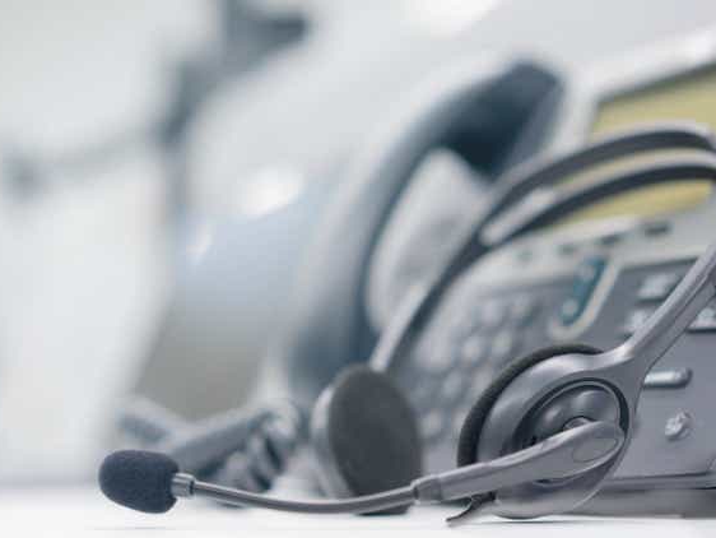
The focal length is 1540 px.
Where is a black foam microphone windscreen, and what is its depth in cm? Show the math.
Location: (139, 479)
Opposite edges: (101, 469), (176, 499)
Size in the image = √((176 − 101)² + (499 − 469)²) = 81 px
True size ≈ 2.5 cm
Depth = focal length × true size / size in the image = 1540 × 2.5 / 81 = 47.5 cm
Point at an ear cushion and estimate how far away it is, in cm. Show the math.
Location: (498, 389)
Opposite edges: (456, 448), (573, 343)
Size in the image = √((573 − 456)² + (448 − 343)²) = 157 px
True size ≈ 4.6 cm
Depth = focal length × true size / size in the image = 1540 × 4.6 / 157 = 45.1 cm
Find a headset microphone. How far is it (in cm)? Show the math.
Location: (455, 483)
Opposite edges: (103, 491), (615, 453)
Size in the image = √((615 − 103)² + (491 − 453)²) = 513 px
True size ≈ 14.3 cm
Depth = focal length × true size / size in the image = 1540 × 14.3 / 513 = 42.9 cm
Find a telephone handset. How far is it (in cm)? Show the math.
Location: (375, 199)
Opposite edges: (278, 372), (520, 64)
Size in the image = √((520 − 278)² + (372 − 64)²) = 392 px
True size ≈ 19.4 cm
Depth = focal length × true size / size in the image = 1540 × 19.4 / 392 = 76.2 cm
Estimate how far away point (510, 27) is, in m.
1.01
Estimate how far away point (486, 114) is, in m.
0.77
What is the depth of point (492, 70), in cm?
78.3
